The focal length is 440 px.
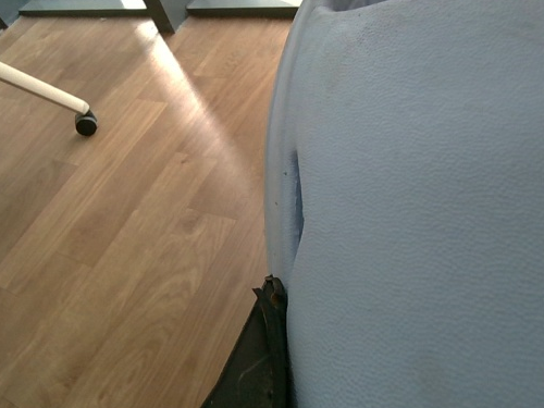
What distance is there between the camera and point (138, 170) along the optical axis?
100.0 centimetres

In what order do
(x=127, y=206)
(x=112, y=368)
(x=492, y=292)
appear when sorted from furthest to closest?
(x=127, y=206) > (x=112, y=368) > (x=492, y=292)

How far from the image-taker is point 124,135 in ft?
3.624

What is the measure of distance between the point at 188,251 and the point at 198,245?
0.022 metres

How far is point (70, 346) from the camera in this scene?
75.1cm

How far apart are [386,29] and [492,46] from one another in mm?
20

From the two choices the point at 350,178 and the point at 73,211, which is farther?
the point at 73,211

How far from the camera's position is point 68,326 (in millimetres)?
776

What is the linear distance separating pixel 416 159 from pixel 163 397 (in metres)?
0.685

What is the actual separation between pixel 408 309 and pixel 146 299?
76.1 centimetres

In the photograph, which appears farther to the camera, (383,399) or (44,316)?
(44,316)

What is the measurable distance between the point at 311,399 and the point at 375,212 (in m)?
0.031

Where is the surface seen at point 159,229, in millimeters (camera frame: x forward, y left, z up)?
(867, 227, -50)

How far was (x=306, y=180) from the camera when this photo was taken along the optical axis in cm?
8.3

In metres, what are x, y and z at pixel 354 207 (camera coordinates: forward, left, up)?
(0.074, -0.014, -0.001)

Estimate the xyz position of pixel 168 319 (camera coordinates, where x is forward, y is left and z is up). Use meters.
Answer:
(0.734, 0.178, -0.197)

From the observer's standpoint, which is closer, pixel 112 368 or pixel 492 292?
pixel 492 292

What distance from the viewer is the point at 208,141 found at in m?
1.014

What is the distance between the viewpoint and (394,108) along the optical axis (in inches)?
2.99

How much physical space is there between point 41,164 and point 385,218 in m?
1.211

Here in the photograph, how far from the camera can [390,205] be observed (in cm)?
7.1

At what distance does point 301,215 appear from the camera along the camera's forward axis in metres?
0.085

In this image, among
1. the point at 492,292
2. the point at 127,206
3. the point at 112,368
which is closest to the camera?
the point at 492,292
